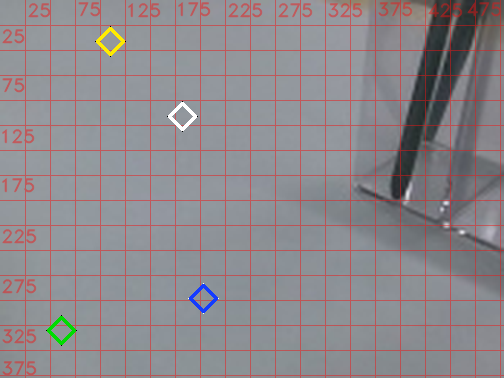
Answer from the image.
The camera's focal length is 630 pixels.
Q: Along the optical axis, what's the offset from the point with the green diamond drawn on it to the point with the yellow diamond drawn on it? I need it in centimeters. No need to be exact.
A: 23 cm.
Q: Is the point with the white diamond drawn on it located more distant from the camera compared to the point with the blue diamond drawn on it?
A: Yep.
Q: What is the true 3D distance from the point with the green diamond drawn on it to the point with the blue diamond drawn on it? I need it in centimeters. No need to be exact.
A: 5 cm.
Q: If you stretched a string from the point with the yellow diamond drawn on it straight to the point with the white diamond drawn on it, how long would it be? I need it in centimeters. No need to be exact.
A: 13 cm.
